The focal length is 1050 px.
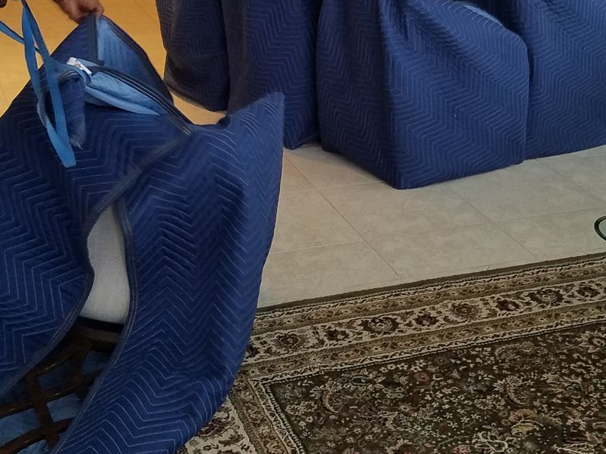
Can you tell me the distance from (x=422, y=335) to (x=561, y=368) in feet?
1.01

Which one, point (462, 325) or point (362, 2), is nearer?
point (462, 325)

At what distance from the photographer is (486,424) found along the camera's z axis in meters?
2.03

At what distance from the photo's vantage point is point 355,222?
2948mm

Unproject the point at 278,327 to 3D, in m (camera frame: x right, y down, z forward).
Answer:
(-0.05, 0.22, 2.38)

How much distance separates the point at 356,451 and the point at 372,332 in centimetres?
43

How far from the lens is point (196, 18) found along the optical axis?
3847 mm

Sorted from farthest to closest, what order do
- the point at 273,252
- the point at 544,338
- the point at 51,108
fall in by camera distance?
the point at 273,252
the point at 544,338
the point at 51,108

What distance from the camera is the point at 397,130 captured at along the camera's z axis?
3.10 meters

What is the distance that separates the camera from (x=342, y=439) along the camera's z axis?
6.57 feet

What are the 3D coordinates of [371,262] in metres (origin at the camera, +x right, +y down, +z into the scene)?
(0.18, 0.09, 2.70)

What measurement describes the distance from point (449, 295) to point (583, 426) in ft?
1.86

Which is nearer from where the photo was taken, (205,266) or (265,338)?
(205,266)

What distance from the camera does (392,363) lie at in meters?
2.24

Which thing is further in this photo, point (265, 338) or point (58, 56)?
point (265, 338)

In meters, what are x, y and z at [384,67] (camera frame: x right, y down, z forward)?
(0.24, -0.47, 3.07)

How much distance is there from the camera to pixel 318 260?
8.93 feet

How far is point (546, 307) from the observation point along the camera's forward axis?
8.09 ft

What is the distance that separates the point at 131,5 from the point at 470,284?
3428mm

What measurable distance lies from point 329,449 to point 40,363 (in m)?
0.58

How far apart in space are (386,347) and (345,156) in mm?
1223

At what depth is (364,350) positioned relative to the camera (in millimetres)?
2288

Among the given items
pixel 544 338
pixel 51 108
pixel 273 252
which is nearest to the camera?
pixel 51 108
